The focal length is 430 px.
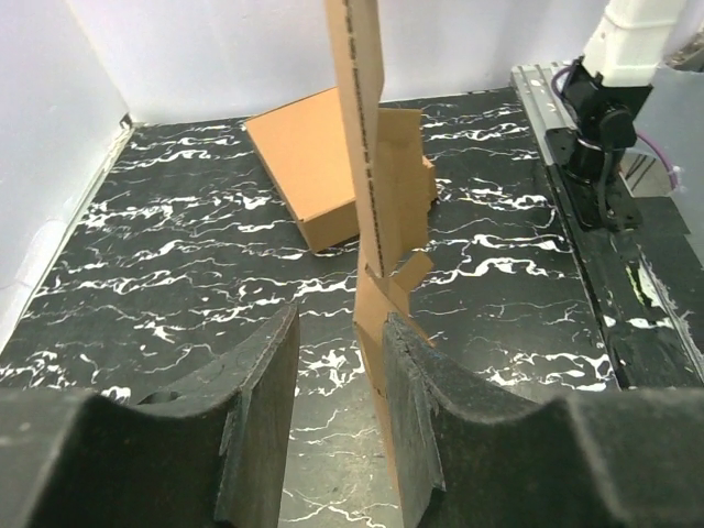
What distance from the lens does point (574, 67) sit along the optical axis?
1.608 feet

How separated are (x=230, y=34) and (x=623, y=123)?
62.0 cm

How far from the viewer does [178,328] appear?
1.696 ft

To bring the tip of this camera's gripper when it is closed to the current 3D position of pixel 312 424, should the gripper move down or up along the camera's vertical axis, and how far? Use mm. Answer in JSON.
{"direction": "down", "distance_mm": 135}

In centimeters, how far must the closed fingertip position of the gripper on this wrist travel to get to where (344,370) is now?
31.5

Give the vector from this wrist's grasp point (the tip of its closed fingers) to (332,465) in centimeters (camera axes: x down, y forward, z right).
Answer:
(16.3, 24.4, -0.9)

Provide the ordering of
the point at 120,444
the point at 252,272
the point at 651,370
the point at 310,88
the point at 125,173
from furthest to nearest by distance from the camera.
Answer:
the point at 310,88
the point at 125,173
the point at 252,272
the point at 651,370
the point at 120,444

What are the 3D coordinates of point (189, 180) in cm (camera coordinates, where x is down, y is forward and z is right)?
(-14.0, 69.9, -25.1)

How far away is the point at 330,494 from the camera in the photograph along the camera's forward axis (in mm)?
379

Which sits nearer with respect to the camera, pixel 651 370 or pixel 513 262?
pixel 651 370

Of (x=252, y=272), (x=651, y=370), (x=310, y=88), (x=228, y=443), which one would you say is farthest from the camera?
(x=310, y=88)

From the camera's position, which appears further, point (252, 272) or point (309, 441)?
point (252, 272)

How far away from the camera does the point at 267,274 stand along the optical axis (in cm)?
55.0

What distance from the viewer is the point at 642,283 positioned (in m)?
0.47

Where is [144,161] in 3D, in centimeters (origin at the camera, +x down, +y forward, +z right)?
(-18.6, 75.5, -35.1)

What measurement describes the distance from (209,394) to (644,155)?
69.0 centimetres

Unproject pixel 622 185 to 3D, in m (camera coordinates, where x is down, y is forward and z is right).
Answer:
(-0.105, 0.548, 0.357)

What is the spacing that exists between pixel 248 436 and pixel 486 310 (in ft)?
1.42

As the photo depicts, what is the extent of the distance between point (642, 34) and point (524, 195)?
21.1 centimetres

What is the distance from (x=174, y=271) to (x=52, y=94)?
388 millimetres

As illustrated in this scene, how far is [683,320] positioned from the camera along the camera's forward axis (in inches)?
16.79

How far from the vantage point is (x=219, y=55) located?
76.7 cm

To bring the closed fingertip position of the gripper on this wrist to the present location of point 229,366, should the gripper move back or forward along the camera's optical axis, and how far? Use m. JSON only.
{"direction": "back", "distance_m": 0.055}

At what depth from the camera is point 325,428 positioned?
41.6 centimetres

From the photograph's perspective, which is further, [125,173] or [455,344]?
[125,173]

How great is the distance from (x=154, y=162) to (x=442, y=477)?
797 millimetres

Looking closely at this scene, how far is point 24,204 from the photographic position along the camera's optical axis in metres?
0.62
